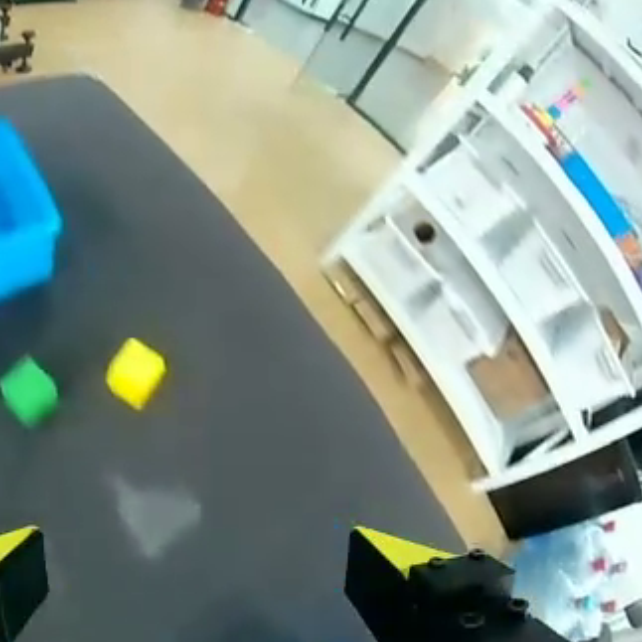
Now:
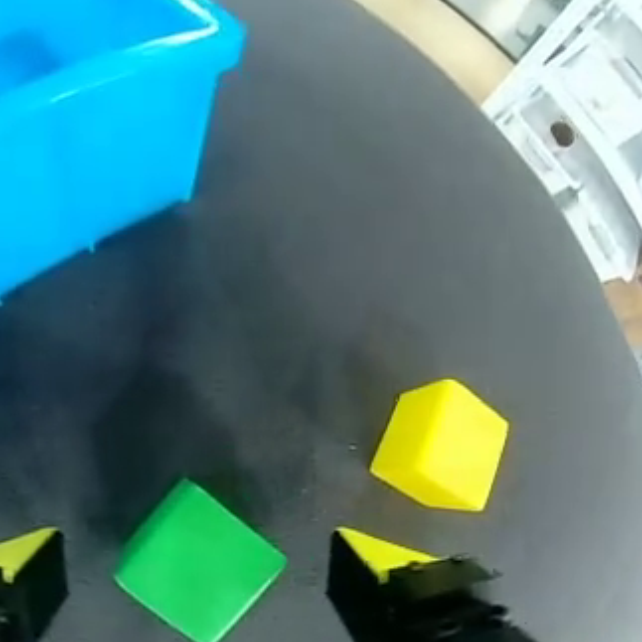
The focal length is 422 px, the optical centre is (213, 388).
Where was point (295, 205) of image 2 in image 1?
[89, 286]
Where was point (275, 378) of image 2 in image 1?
[68, 347]
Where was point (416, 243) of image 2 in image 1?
[143, 301]
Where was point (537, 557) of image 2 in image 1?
[209, 447]
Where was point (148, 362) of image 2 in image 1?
[23, 338]
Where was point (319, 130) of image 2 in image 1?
[111, 253]
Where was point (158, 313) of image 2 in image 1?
[30, 321]
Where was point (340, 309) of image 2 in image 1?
[99, 325]
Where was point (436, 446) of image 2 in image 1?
[116, 364]
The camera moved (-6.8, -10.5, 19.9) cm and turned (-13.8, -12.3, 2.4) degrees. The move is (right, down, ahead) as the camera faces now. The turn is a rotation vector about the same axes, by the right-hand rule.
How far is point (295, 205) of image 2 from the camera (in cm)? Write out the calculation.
Same point in image 1: (89, 286)
Lens distortion: too large to triangulate
Depth ≈ 13.6 cm
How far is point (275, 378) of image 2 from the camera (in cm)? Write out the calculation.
Same point in image 1: (68, 347)
Lens distortion: too large to triangulate
Depth ≈ 12.6 cm
